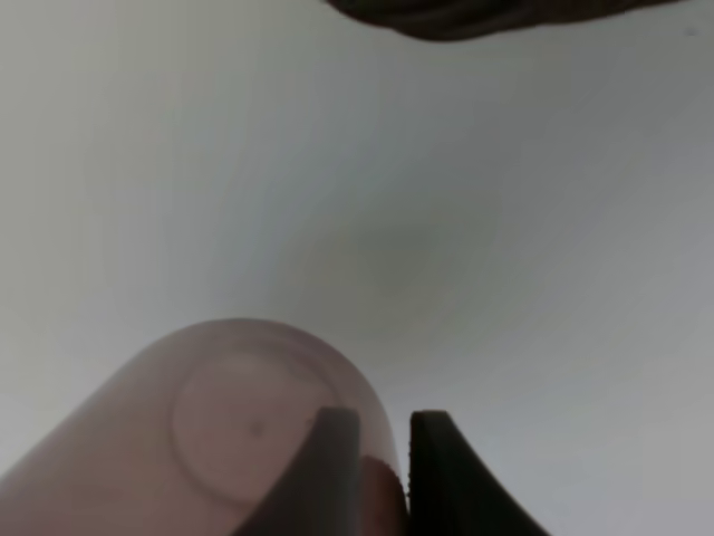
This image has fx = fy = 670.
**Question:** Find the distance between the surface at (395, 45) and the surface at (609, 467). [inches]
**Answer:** 5.2 inches.

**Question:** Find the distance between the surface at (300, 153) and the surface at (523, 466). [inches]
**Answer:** 4.4 inches.

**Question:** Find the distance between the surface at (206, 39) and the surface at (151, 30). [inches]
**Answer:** 0.6 inches.

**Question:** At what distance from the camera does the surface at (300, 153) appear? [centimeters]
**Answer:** 18.9 centimeters.

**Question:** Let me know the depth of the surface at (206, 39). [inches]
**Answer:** 7.3 inches.

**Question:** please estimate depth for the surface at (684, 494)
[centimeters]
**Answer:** 19.6 centimeters.

